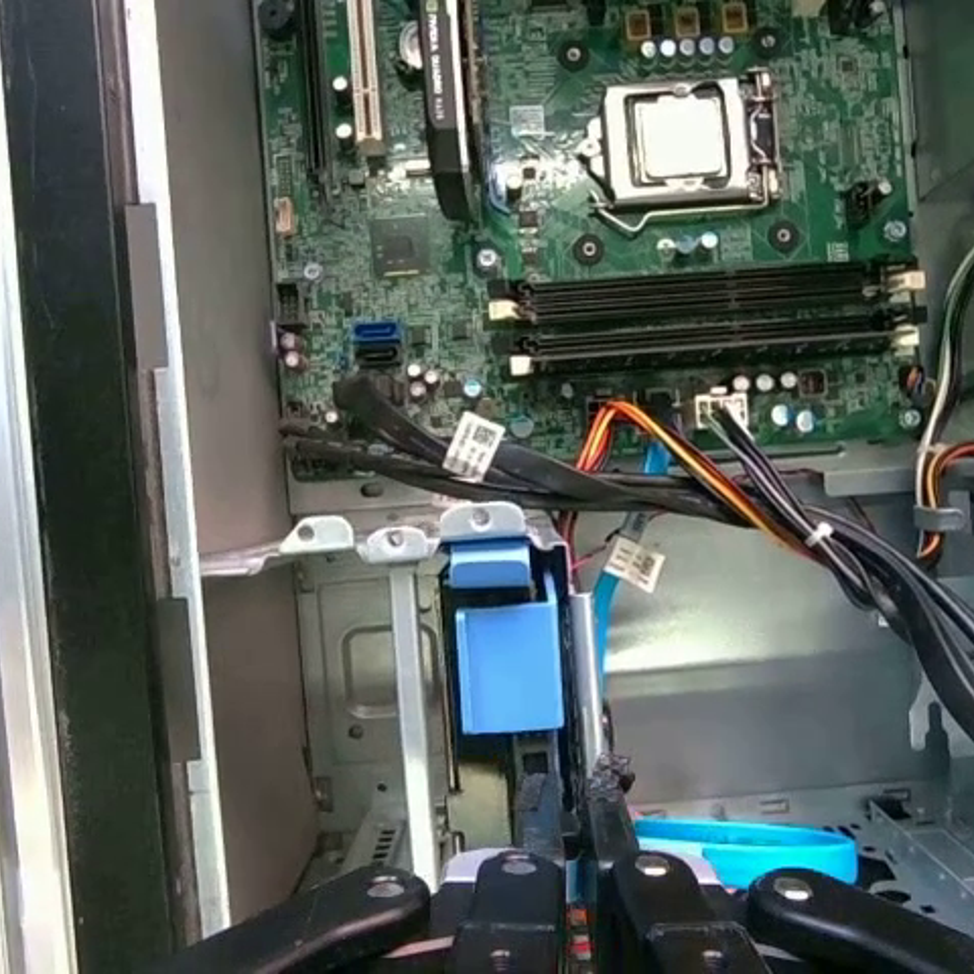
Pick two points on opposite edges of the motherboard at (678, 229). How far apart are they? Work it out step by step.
True span: about 24.2 cm
Endpoints: (270, 229), (908, 229)
Span in pixels = 908 - 270 = 638 px
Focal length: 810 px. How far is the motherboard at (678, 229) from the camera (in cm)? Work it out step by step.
Distance from the camera = focal length * true span / span in pixels = 810 * 24.2 / 638 = 30.7 cm
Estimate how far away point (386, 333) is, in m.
0.30
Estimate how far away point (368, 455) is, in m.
0.25
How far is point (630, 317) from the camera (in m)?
0.30
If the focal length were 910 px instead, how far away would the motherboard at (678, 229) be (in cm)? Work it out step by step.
Distance from the camera = focal length * true span / span in pixels = 910 * 24.2 / 638 = 34.5 cm
